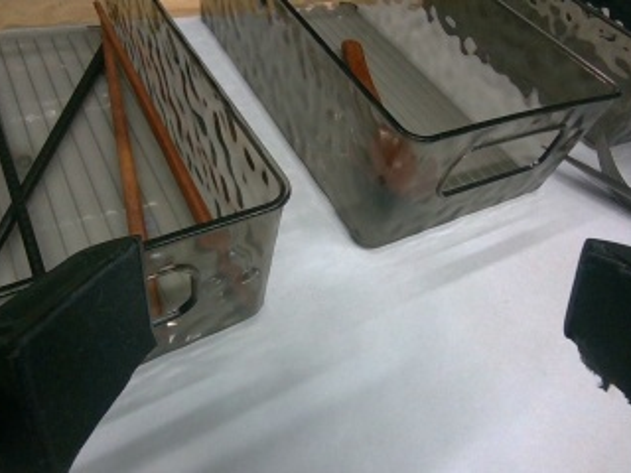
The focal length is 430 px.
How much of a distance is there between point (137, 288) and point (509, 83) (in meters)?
0.288

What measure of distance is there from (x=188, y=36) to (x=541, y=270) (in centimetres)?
29.6

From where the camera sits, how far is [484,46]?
29.7cm

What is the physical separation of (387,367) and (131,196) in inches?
5.83

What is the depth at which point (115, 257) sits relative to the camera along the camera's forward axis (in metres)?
0.077

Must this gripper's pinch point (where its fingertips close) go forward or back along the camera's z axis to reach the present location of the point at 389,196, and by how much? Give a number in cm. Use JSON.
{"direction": "forward", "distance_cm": 8.6}

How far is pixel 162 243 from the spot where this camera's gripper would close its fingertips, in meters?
0.053

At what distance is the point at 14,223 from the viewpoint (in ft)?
0.641

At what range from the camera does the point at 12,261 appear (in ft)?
0.614

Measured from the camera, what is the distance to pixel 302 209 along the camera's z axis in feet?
0.784

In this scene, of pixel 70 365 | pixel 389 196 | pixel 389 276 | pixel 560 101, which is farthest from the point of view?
pixel 560 101

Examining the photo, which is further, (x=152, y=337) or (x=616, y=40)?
(x=616, y=40)

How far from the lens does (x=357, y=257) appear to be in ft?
0.738

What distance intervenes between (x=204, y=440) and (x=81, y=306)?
0.372ft

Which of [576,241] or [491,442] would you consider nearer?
[491,442]

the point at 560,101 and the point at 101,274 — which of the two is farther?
the point at 560,101

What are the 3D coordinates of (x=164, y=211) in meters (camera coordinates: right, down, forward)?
(-0.077, -0.013, 0.218)

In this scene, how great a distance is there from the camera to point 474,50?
306 mm

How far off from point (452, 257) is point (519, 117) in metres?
0.080

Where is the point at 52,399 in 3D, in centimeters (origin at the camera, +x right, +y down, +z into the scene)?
(-3.7, 2.3, 6.0)

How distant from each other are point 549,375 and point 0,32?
38.3cm

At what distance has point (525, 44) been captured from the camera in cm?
27.1

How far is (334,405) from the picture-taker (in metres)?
0.176

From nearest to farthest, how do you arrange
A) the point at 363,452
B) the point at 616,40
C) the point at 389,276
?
the point at 363,452
the point at 389,276
the point at 616,40

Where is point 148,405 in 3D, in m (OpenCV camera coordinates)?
(-0.064, 0.064, 0.163)

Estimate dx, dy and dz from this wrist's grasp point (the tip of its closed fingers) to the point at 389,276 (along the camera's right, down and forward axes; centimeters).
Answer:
(2.8, 1.3, 10.7)

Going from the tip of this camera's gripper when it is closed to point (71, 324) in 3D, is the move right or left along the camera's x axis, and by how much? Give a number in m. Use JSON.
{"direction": "left", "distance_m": 0.047}
